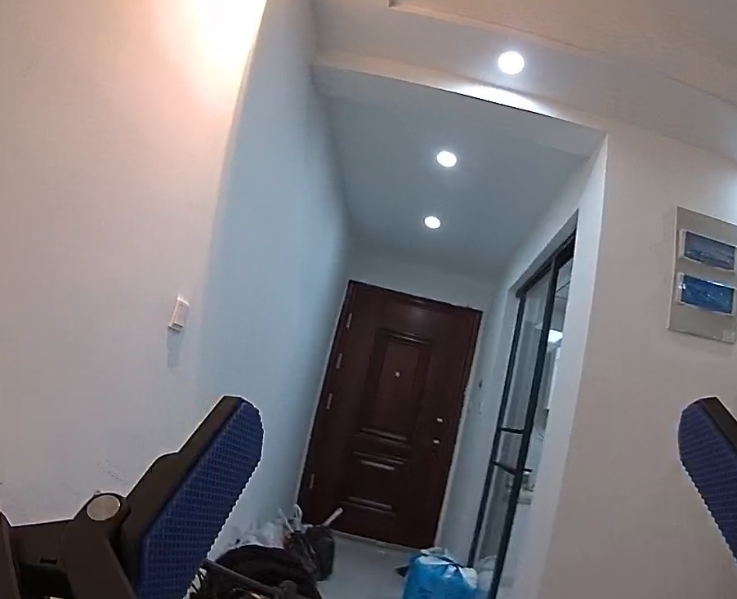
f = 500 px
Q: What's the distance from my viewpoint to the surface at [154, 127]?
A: 1.02 metres.
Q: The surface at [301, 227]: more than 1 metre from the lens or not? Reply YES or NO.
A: YES.
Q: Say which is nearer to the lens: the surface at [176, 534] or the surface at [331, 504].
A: The surface at [176, 534].
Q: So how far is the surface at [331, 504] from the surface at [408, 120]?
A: 3.11 metres.
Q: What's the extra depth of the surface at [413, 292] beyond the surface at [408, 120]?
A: 2.08 metres.
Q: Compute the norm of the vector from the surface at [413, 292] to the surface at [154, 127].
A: 3.41 metres.
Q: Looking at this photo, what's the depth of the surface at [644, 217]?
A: 1.64 metres.
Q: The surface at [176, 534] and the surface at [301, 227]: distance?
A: 2.48 metres.
